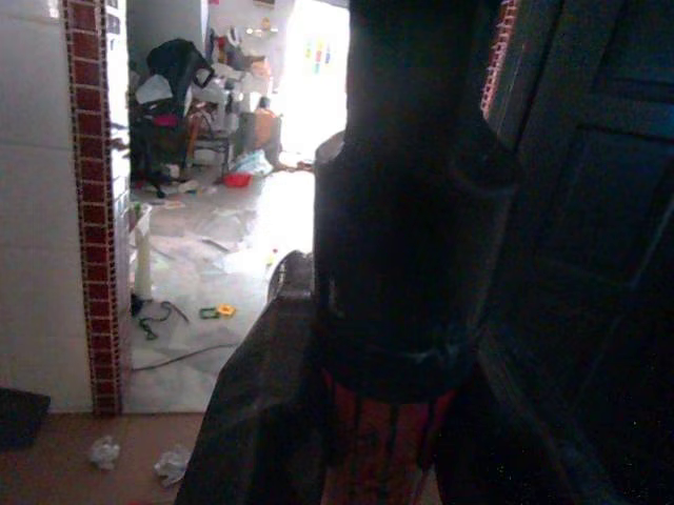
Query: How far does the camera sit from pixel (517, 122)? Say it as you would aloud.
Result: one hundred three centimetres
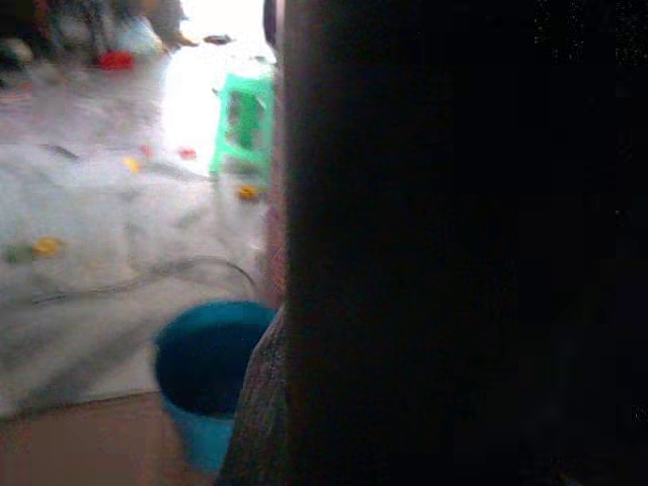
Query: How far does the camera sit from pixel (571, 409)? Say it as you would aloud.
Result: seven centimetres
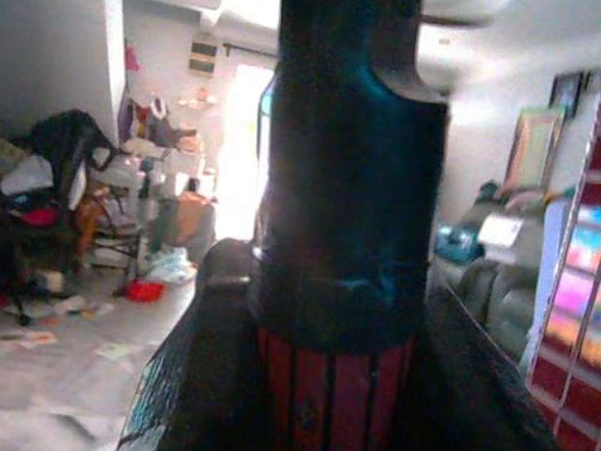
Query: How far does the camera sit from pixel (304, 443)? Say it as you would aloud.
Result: seven centimetres
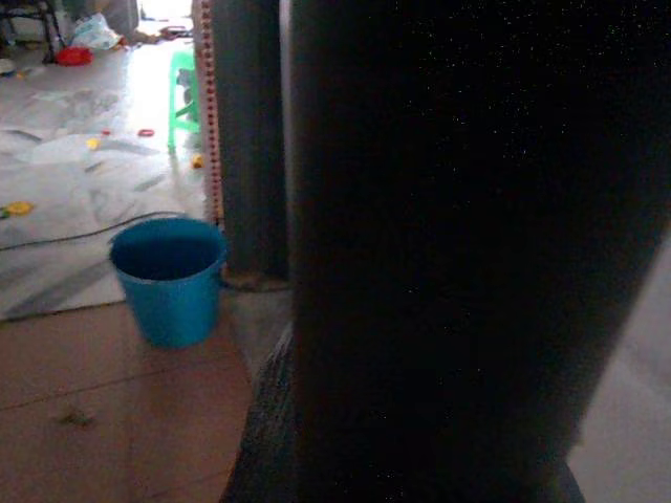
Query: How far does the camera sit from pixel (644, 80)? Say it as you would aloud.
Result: five centimetres
